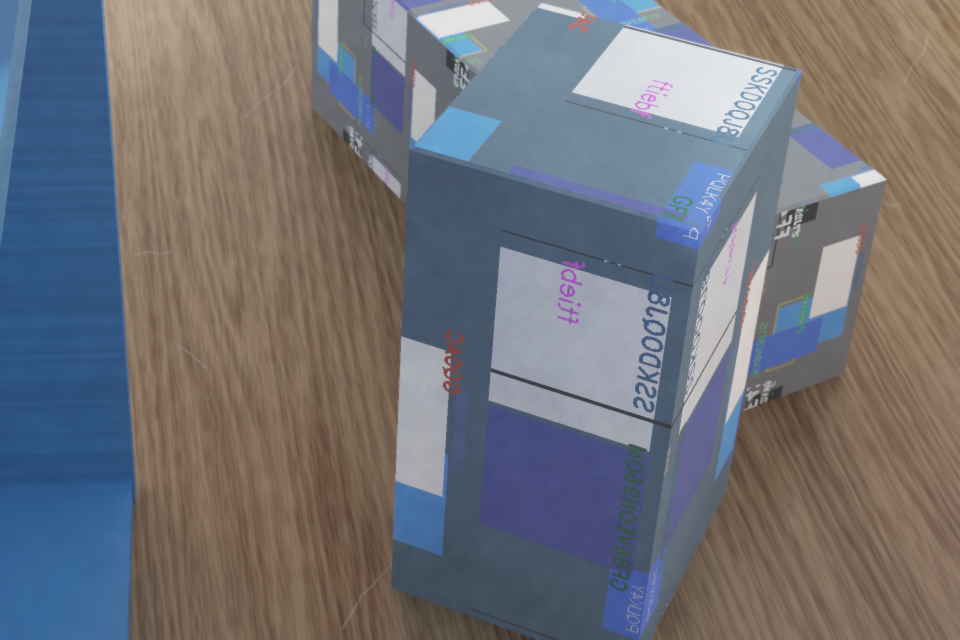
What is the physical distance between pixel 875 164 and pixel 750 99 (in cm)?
23.8

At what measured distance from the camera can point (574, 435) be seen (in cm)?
43.6

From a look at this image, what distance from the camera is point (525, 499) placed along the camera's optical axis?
45.3 cm

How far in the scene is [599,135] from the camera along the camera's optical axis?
0.418 m

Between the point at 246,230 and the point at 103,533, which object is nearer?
the point at 103,533

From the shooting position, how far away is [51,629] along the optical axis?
0.462 meters

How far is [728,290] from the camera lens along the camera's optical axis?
1.444ft

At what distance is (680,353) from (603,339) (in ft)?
0.056

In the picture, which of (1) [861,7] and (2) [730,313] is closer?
(2) [730,313]

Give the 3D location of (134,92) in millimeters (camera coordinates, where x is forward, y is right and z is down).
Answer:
(670, -118, -78)

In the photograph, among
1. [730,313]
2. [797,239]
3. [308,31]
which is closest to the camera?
[730,313]

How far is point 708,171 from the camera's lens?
40.9cm

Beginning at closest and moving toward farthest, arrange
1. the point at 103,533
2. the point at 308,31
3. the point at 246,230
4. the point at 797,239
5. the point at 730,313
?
the point at 730,313 → the point at 103,533 → the point at 797,239 → the point at 246,230 → the point at 308,31

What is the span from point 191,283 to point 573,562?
0.591 feet

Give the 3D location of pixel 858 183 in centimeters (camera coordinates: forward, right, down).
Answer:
(52.3, 10.1, -3.6)

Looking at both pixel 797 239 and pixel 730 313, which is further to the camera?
pixel 797 239

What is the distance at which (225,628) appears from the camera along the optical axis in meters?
0.476

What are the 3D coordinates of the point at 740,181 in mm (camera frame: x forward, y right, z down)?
(416, 55, -29)

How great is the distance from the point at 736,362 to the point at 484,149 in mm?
103

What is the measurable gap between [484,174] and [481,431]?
69mm

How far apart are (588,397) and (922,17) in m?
0.372

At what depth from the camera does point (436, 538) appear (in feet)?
1.550

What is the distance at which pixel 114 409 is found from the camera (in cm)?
48.8
